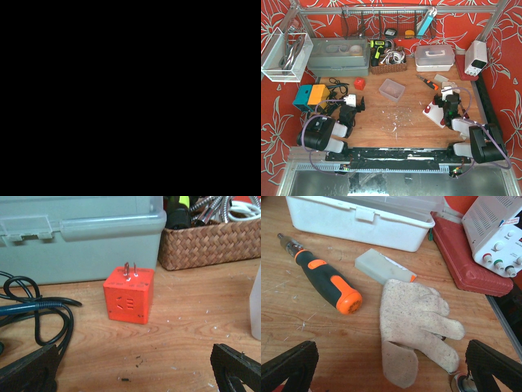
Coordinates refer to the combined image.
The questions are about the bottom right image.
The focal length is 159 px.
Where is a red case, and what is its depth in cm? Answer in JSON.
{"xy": [473, 265], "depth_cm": 29.6}
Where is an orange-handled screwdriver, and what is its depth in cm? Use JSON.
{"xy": [325, 282], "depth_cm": 19.2}
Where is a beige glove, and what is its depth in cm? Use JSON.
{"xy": [418, 319], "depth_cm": 21.0}
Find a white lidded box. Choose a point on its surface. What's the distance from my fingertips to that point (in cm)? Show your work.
Where the fingertips would meet: pixel (391, 348), depth ≈ 9.6 cm
White lidded box: pixel (359, 216), depth ≈ 26.8 cm
Ahead = object depth - fingertip depth = 26.8 - 9.6 = 17.2 cm
Right of the fingertips ≈ -5.4 cm
Down from the fingertips ≈ -16.3 cm
Straight-line distance = sqrt(ahead^2 + right^2 + down^2) = sqrt(17.2^2 + (-5.4)^2 + (-16.3)^2) = 24.3 cm
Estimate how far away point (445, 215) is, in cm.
43.9
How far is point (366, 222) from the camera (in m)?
0.281
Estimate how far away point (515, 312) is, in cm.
30.6
